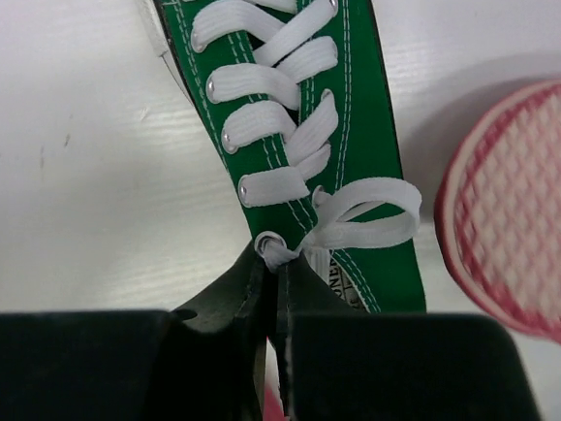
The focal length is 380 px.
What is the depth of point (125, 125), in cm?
20.2
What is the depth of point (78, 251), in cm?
22.1
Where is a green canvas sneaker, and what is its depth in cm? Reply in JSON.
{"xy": [266, 38], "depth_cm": 12.8}
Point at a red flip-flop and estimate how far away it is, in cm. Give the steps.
Pixel: (516, 208)
Endpoints: (516, 92), (516, 329)
Apparent size = 329 − 92 = 237 px
True size ≈ 10.0 cm
Depth = focal length × true size ÷ apparent size = 380 × 10.0 ÷ 237 = 16.0 cm
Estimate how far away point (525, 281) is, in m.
0.15
